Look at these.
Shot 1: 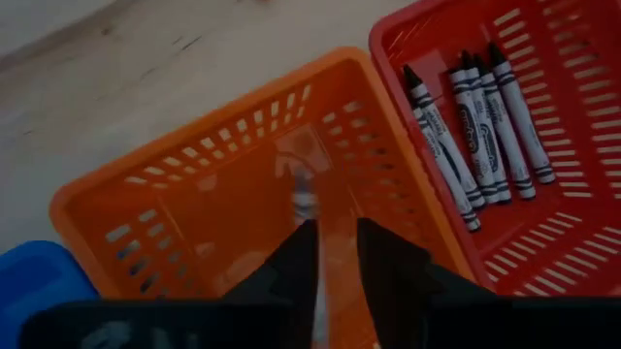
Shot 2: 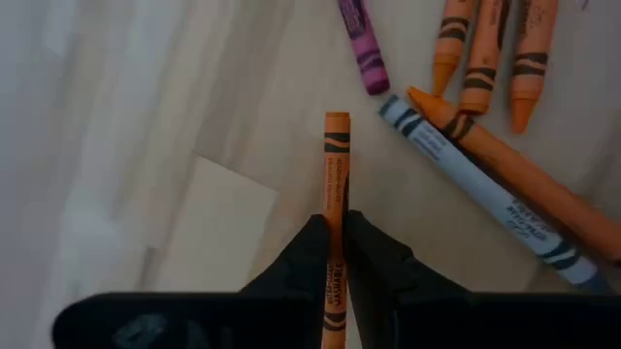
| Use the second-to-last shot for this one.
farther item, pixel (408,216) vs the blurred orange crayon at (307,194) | blurred orange crayon at (307,194) |
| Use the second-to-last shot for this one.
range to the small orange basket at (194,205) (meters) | 0.156 |
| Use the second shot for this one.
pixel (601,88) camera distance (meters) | 0.096 |
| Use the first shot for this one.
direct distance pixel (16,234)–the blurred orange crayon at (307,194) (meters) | 0.136 |
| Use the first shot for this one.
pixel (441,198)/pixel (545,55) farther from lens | pixel (545,55) |
